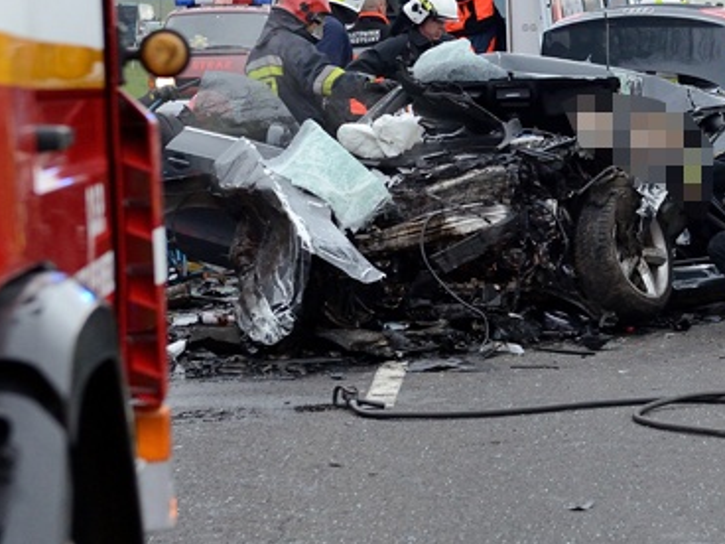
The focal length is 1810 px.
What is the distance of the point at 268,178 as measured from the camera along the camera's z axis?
27.8 ft

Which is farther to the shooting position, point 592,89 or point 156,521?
point 592,89

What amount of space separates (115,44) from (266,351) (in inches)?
229

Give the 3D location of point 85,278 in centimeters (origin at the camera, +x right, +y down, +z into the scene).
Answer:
(-41, 1, 279)

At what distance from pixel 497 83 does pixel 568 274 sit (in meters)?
1.08

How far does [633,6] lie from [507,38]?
1.15m

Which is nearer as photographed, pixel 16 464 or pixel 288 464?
pixel 16 464

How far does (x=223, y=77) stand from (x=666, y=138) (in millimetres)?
2389

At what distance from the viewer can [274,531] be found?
567 cm

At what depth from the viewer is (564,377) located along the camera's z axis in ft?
27.1

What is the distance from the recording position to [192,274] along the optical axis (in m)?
10.1

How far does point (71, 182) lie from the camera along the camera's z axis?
8.95ft

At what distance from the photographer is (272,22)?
35.2 feet

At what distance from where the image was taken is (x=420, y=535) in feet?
18.2

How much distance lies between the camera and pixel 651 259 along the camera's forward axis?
9680 millimetres

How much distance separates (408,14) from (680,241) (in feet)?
7.83

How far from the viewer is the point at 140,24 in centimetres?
1520

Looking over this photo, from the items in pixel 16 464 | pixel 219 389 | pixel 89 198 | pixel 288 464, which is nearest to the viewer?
pixel 16 464

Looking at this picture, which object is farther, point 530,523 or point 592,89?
point 592,89

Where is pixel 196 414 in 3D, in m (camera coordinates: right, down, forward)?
(-0.69, 0.59, 7.69)

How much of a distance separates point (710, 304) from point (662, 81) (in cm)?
131

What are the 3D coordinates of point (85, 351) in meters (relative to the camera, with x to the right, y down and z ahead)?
(-0.34, 0.10, 2.28)

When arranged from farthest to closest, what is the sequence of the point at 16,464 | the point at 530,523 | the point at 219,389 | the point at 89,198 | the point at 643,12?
the point at 643,12, the point at 219,389, the point at 530,523, the point at 89,198, the point at 16,464
